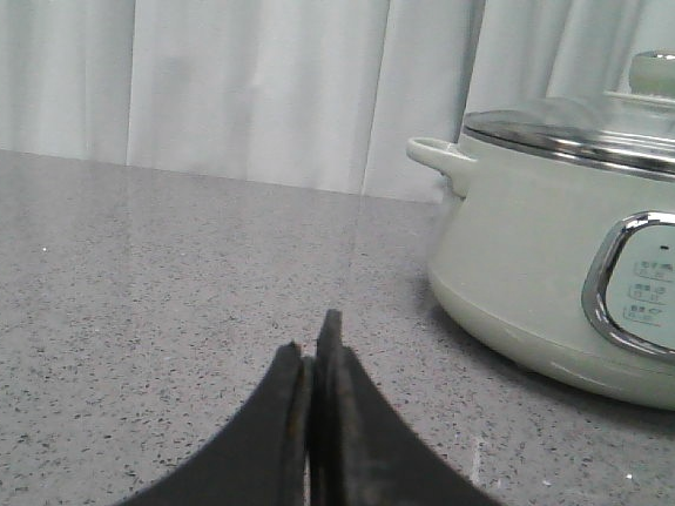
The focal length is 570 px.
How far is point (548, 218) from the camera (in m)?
0.308
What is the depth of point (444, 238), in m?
0.386
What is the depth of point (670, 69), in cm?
34.7
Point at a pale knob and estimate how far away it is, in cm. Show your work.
Pixel: (663, 73)
Opposite edges: (660, 96), (667, 51)
Apparent size = sqrt((667 - 660)^2 + (96 - 51)^2) = 46 px
Real size: about 2.7 cm
Distance from the camera = focal length * real size / apparent size = 570 * 2.7 / 46 = 33.5 cm
